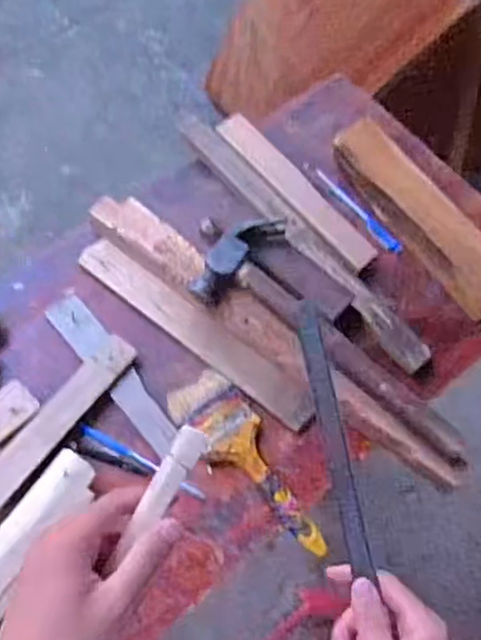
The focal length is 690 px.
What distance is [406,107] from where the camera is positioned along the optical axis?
6.158ft

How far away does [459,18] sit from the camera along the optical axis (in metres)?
1.56

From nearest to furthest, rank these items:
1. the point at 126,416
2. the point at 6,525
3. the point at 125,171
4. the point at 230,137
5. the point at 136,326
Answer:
the point at 6,525 < the point at 126,416 < the point at 136,326 < the point at 230,137 < the point at 125,171

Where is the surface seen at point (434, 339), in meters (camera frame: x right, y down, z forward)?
(0.213, 0.022, 0.771)

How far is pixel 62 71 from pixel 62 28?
0.19m

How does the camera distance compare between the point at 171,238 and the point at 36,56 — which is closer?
the point at 171,238

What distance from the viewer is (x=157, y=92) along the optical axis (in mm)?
2062

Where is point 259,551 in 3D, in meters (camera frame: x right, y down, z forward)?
(0.018, 0.219, 0.649)

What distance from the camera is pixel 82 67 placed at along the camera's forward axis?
2.09 metres

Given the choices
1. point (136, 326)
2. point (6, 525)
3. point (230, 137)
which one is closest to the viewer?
point (6, 525)

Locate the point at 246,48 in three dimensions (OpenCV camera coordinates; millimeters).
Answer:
(14, -746, 1905)

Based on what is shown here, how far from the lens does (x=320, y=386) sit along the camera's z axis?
2.312 feet

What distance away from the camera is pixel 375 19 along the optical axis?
161.1cm

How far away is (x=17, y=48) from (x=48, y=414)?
1.76 metres

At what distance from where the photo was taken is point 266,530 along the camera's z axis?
25.85 inches

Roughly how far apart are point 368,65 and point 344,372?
119.4 centimetres

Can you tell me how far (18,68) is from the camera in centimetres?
203.6

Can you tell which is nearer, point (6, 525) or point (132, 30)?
point (6, 525)

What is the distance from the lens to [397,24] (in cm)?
160.4

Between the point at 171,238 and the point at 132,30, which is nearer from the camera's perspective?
the point at 171,238

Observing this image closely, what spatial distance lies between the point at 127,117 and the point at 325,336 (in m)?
1.49

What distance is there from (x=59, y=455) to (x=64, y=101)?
1.60 metres

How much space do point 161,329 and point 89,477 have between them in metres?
0.19
